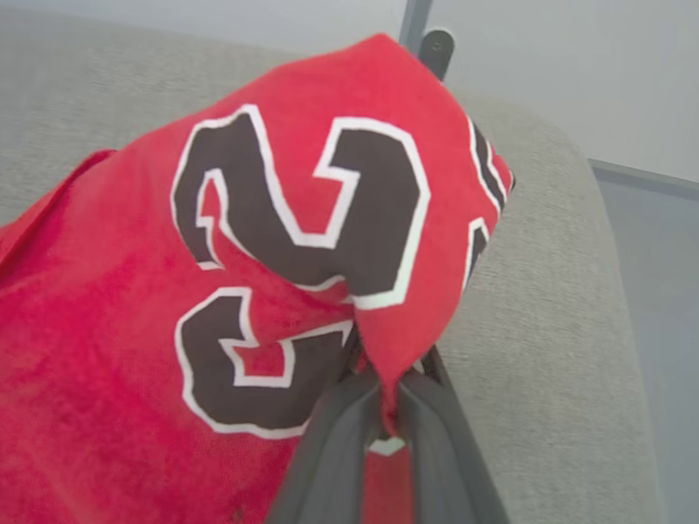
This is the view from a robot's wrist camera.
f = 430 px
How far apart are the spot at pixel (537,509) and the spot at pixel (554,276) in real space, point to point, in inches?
~5.3 inches
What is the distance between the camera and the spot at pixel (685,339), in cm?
64.7 centimeters from the camera.
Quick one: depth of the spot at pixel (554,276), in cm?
26.5 centimeters from the camera.
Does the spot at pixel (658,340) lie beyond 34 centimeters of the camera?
Yes
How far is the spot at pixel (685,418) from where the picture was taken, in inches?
The camera is 23.3 inches from the spot at pixel (685,418).
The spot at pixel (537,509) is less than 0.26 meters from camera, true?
Yes
